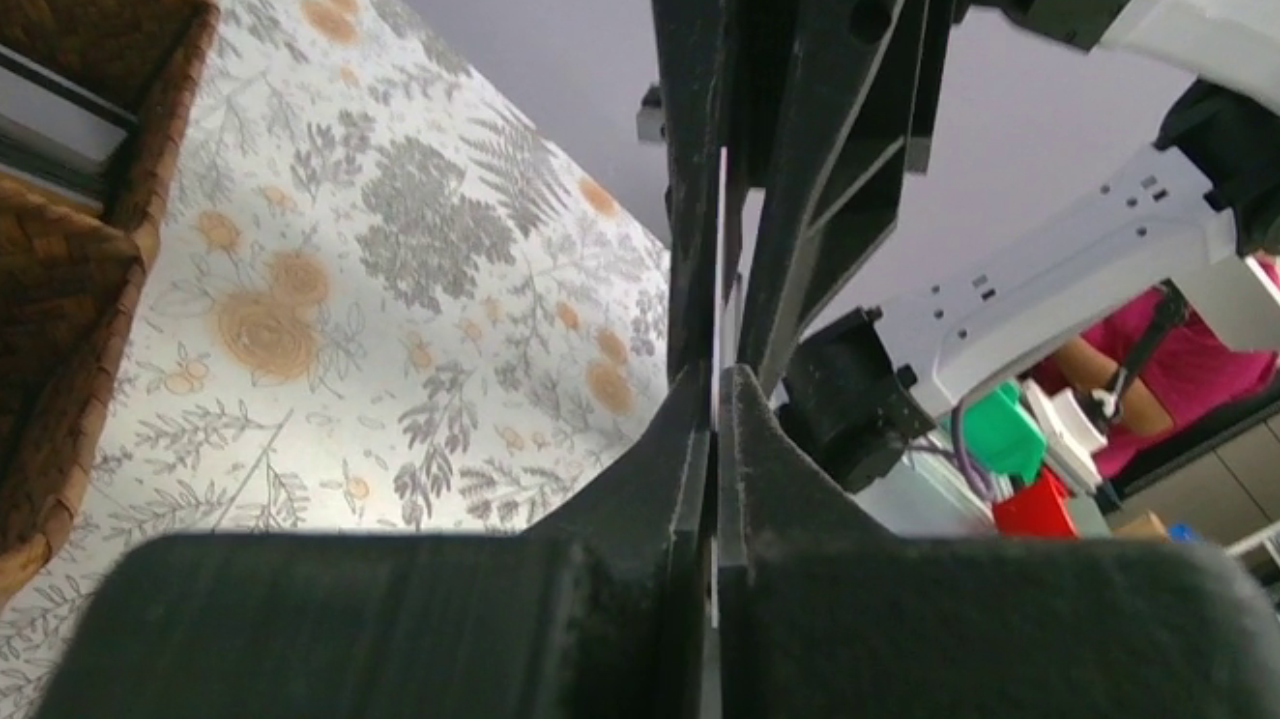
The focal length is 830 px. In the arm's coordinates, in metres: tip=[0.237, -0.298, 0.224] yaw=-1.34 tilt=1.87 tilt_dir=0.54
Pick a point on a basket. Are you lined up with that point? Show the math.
Basket: at (24, 269)
Where the gripper would land, going straight down: below the picture
Gap right in the picture ≈ -0.124 m
Gap up in the picture ≈ 0.079 m
Picture right, in the arm's axes = (cos(yaw), sin(yaw)) = (cos(-1.34), sin(-1.34)) = (0.229, -0.973)
Picture up, in the arm's axes = (-sin(yaw), cos(yaw)) = (0.973, 0.229)
Move = gap right · picture right + gap up · picture up = -0.124 · (0.229, -0.973) + 0.079 · (0.973, 0.229) = (0.048, 0.139) m
Target = tip + move = (0.237, -0.298) + (0.048, 0.139) = (0.285, -0.159) m
Length of the move = √(0.048² + 0.139²) = 0.147 m
Lined up (within 0.02 m)? 0.147 ≥ 0.02, so no
